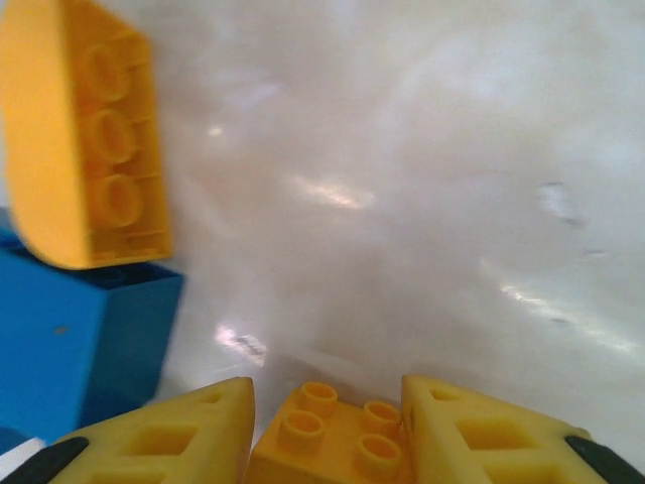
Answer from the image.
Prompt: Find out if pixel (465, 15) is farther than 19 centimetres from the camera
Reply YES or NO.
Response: NO.

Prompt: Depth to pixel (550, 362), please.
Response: 9.4 centimetres.

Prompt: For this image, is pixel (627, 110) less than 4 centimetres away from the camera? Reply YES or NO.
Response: NO.

